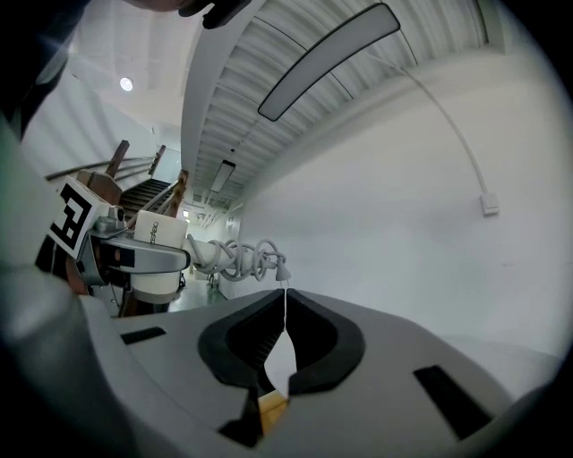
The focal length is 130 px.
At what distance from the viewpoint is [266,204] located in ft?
5.86

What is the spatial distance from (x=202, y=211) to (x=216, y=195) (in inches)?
41.55

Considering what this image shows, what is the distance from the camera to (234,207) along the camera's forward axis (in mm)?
3143

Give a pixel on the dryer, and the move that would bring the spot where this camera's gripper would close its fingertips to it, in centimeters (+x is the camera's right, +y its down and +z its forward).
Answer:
(161, 230), offset (-14.1, -4.8, 1.8)

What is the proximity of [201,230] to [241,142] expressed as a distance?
363.5cm

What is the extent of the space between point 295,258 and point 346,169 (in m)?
0.81

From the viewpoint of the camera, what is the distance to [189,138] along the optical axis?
1.29 metres

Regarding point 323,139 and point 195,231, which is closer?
point 323,139

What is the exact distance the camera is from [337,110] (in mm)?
1035

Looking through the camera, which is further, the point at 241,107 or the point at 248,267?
the point at 241,107

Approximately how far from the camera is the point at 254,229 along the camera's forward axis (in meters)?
1.92

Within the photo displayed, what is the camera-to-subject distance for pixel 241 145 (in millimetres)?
1700

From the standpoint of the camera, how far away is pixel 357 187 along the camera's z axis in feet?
2.61

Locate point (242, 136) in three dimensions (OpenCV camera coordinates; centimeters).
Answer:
(-59.7, -116.6, 153.0)

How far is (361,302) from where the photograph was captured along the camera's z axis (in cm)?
63.8

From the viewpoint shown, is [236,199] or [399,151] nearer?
[399,151]

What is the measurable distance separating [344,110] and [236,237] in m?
2.52

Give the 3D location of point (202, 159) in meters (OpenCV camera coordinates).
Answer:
(-1.479, -1.153, 1.993)
